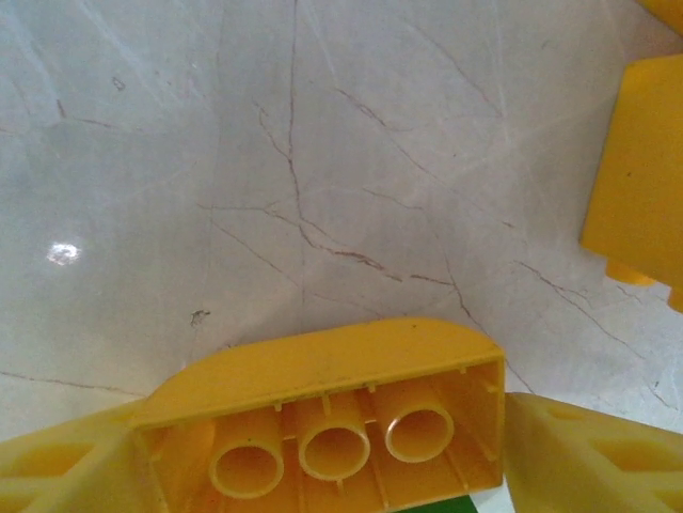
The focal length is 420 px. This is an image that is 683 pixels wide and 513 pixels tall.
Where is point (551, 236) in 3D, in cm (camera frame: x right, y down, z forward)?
(4.8, -0.5, 9.2)

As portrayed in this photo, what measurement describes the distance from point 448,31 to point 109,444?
0.092m

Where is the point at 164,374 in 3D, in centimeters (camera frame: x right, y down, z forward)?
(-3.7, 2.5, 9.0)

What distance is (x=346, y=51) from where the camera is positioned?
0.074 metres

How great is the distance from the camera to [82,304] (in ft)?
0.270

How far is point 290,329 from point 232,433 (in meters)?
0.025

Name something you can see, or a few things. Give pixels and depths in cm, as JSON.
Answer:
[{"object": "long yellow plastic brick", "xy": [321, 369], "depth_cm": 7.4}]

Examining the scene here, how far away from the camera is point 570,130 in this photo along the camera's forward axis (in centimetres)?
8.5

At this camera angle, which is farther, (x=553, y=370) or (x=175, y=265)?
(x=553, y=370)

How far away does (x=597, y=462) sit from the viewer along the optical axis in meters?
0.061

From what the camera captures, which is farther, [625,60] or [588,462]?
[625,60]

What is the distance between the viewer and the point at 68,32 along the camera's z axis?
6.7cm

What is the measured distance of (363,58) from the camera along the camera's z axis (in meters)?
0.075

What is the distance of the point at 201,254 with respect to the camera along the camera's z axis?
3.24 inches

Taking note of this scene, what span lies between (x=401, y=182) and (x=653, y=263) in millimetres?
48

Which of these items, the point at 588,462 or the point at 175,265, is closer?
the point at 588,462

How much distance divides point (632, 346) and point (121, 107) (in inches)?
5.01

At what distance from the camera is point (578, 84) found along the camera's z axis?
0.268 ft
